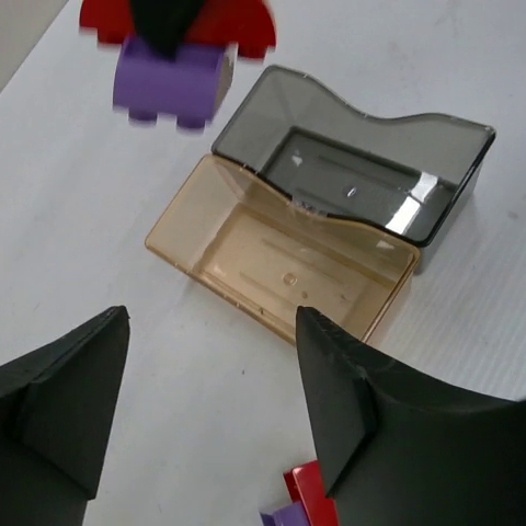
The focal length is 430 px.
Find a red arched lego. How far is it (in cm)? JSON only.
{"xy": [242, 22], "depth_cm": 12.5}
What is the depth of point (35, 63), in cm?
53.7
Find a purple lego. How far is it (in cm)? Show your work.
Pixel: (186, 88)
Opposite edges: (116, 77), (226, 91)
Span in pixels = √((226 - 116)² + (91 - 77)²) = 111 px
Real span ≈ 3.4 cm
Depth = focal length × real span / span in pixels = 430 × 3.4 / 111 = 13.2 cm
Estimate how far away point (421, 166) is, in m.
0.299
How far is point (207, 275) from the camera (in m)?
0.342
